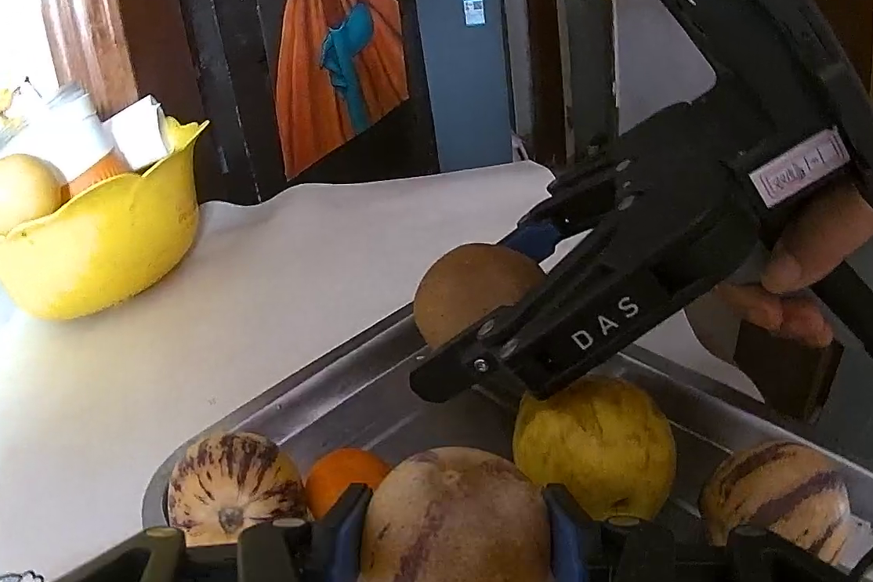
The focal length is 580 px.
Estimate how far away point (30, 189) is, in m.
0.271
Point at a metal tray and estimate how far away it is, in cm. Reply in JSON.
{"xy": [330, 394], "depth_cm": 26.1}
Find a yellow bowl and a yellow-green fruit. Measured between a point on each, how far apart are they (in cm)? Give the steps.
Yellow bowl: at (125, 231), depth ≈ 33.0 cm
Yellow-green fruit: at (599, 436), depth ≈ 16.1 cm
Offset in the image plane ≈ 27.7 cm
Depth offset = 33.0 - 16.1 = 16.9 cm
Straight-line distance = sqrt(offset in the image plane^2 + depth offset^2) = sqrt(27.7^2 + 16.9^2) = 32.4 cm
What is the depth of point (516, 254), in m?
0.232
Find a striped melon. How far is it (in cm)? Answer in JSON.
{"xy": [787, 489], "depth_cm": 13.7}
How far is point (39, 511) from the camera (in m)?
0.220
